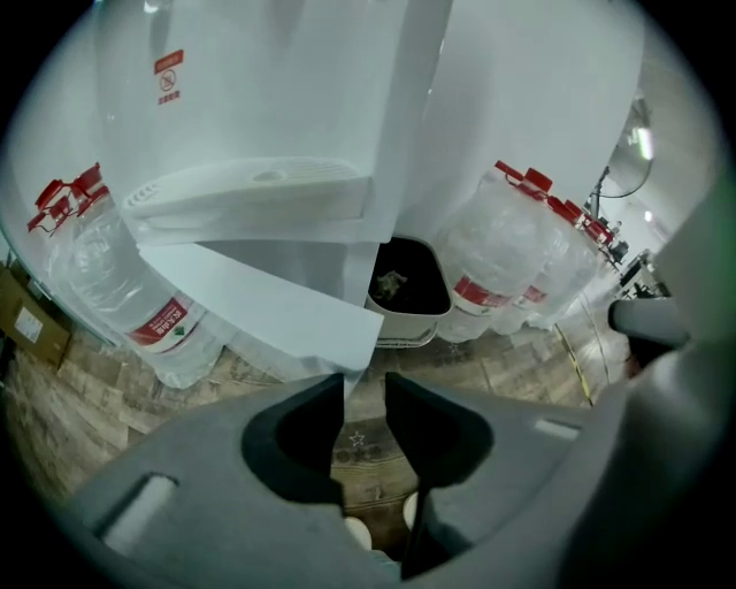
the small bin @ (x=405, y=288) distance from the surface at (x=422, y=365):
0.239 meters
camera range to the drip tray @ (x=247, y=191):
0.091 meters
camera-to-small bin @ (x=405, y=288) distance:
0.444 meters
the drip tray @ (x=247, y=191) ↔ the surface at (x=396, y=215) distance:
0.112 meters
